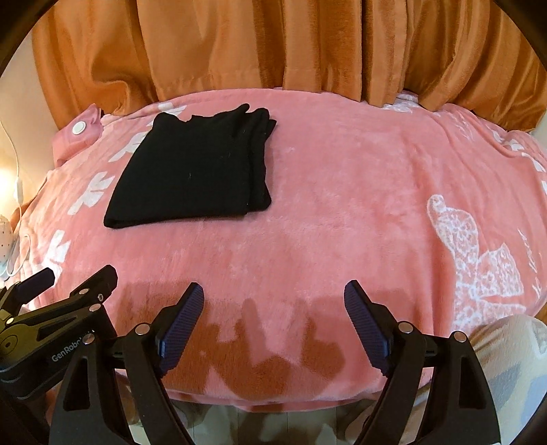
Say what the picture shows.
A gripper's view of a folded black piece of fabric lying on a pink, white-patterned bed cover.
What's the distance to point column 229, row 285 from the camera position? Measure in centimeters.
approx. 18.5 cm
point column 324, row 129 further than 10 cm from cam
yes
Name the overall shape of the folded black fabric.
Roughly four-sided
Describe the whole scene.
A folded black cloth item lies on a pink bed cover with pale white patterned patches, with orange-brown fabric draped along the far side. Black gripper parts reach in from the lower left and along the bottom edge. Light-coloured fabric and some of the floor show near the bottom of the view.
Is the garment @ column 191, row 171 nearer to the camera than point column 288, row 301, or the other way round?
point column 288, row 301
